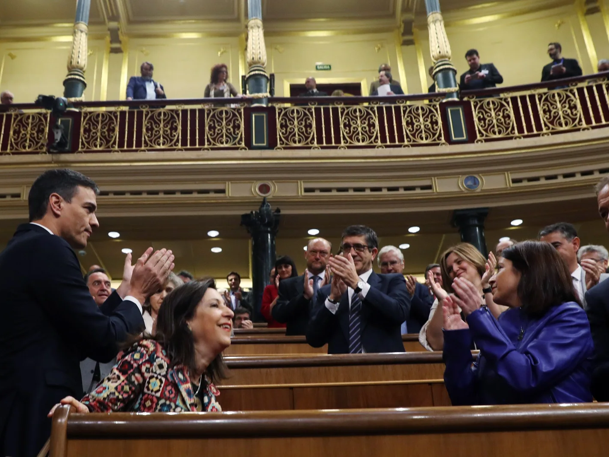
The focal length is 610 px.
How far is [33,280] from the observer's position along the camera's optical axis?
1.70 metres

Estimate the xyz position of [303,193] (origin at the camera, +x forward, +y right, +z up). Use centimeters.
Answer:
(692, -1, 40)

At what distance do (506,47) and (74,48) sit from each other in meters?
6.58

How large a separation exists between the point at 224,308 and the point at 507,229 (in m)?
6.38

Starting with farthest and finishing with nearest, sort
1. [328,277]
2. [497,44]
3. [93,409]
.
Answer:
1. [497,44]
2. [328,277]
3. [93,409]

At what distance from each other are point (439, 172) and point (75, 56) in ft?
15.0

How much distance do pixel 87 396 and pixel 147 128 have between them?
5.89 metres

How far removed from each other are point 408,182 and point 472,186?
719 millimetres

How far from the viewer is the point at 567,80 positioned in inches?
262

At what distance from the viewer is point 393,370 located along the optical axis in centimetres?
240

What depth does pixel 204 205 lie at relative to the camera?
6.91 metres

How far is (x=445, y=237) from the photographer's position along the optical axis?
8.00 meters

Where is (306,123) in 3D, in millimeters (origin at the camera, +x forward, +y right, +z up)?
(7123, 28, 1233)

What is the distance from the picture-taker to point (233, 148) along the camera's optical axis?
696 cm

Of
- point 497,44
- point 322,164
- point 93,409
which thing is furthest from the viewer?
point 497,44

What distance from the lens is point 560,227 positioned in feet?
9.91

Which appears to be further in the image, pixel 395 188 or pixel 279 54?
pixel 279 54

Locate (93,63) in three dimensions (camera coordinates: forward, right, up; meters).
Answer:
(10.12, -3.46, 2.72)

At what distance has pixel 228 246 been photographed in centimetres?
812

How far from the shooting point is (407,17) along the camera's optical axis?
9966 mm

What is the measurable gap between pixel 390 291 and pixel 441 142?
453cm

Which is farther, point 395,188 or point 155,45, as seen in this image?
point 155,45

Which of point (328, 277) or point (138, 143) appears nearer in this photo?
point (328, 277)
